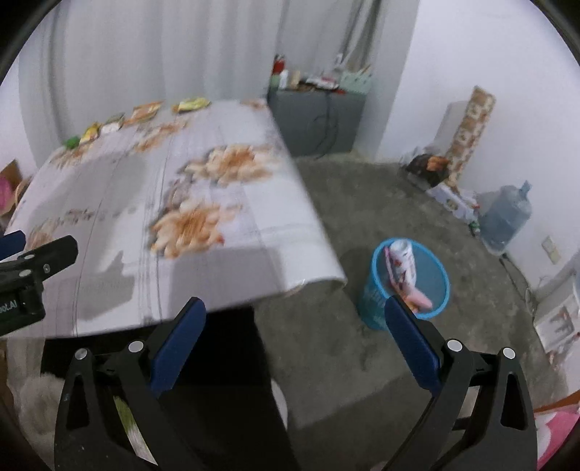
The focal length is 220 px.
Range to the blue bin at 433,270? [cm]
Answer: About 56.5 cm.
Range to the surface at 287,352? [cm]
Answer: About 55.3 cm.
Range to the surface at 183,67? [cm]
Answer: About 74.2 cm.
Range to the surface at 413,92? [cm]
Answer: About 101.4 cm.
Range to the surface at 338,248? [cm]
Answer: About 82.5 cm.
Range to the surface at 311,50? [cm]
Answer: About 99.0 cm.
The surface at 135,118 is how far from the camera? [cm]
Answer: About 38.4 cm.
